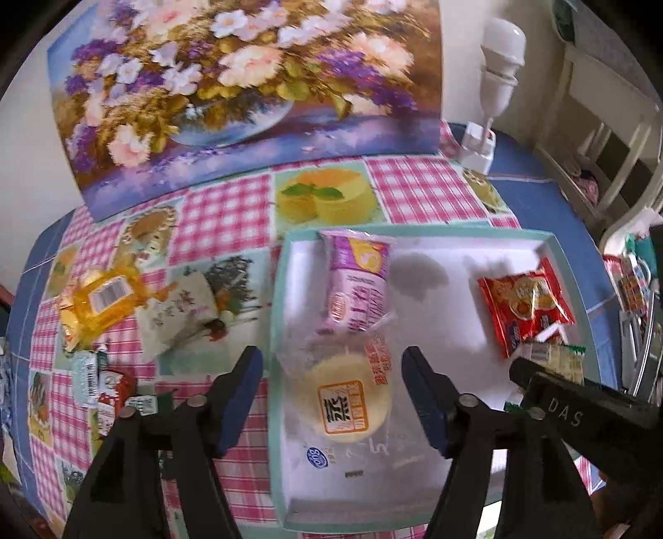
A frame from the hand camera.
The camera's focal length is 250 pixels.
To fit around the purple cake packet seen at (359, 282), the fingers should spread 1.6 inches.
Going straight from the white packet seen at (178, 315) to the red snack packet seen at (523, 302) covers 11.4 inches.
Of the flower painting and the red snack packet seen at (523, 302), the one nearer the lens is the red snack packet.
